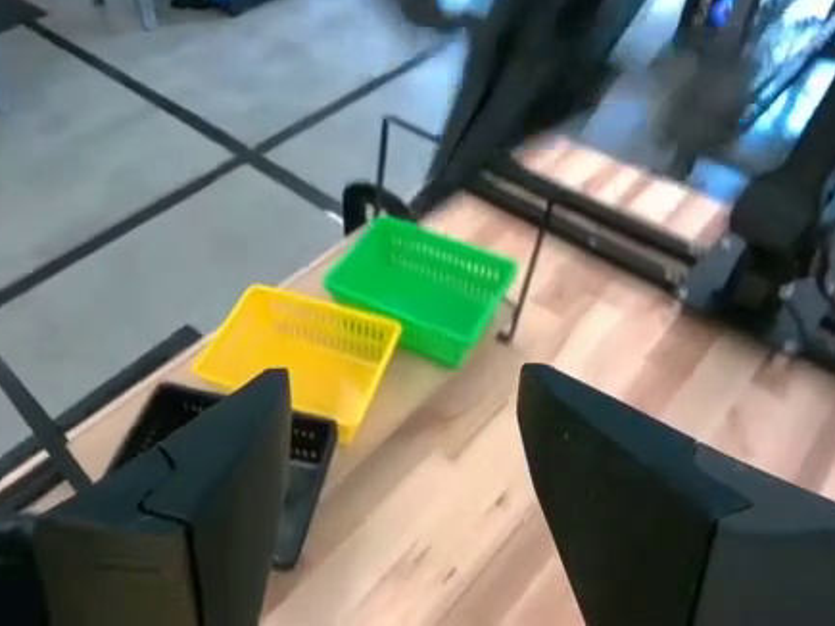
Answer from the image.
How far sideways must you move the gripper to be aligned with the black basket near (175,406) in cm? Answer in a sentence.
The left/right displacement of the black basket relative to the tool tip is 15.2 centimeters left.

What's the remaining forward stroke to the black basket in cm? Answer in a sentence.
In the pointing direction, the distance still to close between the jaws and the black basket is 35.1 centimeters.

